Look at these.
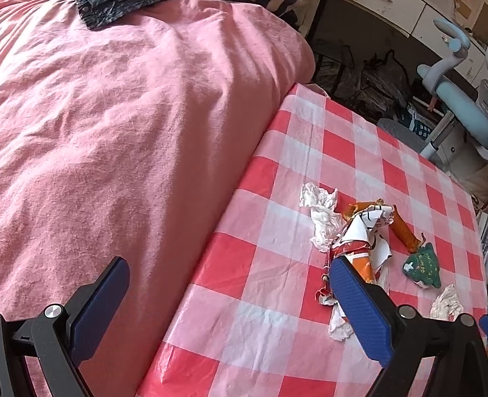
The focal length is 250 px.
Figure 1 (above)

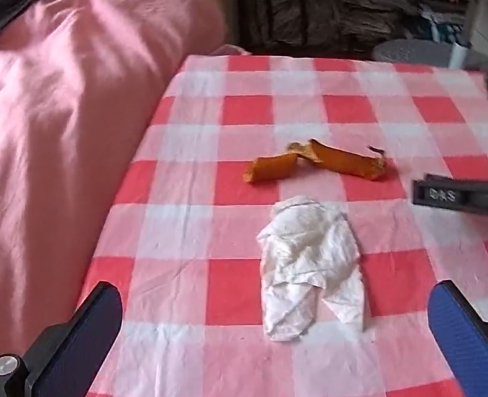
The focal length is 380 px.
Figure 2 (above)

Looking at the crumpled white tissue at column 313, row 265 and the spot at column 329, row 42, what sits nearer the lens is the crumpled white tissue at column 313, row 265.
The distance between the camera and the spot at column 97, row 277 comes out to 26.9 cm.
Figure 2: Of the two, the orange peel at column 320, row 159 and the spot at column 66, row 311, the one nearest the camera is the spot at column 66, row 311.
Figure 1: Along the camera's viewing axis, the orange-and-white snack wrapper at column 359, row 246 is 21.9 cm out.
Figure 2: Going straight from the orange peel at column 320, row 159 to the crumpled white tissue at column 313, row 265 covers 11.1 cm.
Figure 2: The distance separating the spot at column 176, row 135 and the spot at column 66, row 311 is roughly 20.6 cm.
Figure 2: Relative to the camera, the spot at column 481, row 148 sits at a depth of 34.8 cm.
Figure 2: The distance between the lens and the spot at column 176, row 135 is 38.0 cm.
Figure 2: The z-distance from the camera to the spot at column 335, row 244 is 27.8 cm.
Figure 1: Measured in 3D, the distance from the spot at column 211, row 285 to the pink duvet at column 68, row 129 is 19.1 cm.
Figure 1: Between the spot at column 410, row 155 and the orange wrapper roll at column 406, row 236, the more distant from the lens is the spot at column 410, row 155.
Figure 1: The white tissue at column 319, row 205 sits 25.4 cm from the camera.
